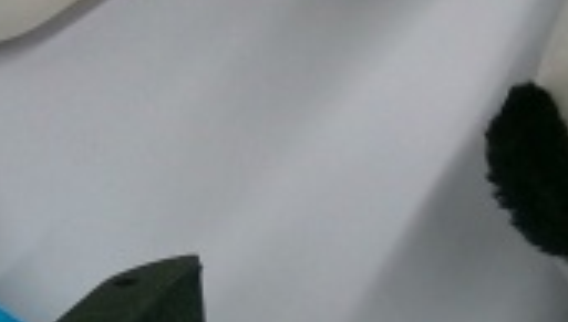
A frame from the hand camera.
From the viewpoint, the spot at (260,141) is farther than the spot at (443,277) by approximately 3.3 centimetres.
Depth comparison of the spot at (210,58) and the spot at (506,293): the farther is the spot at (210,58).
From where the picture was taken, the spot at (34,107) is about 24.5 centimetres away.
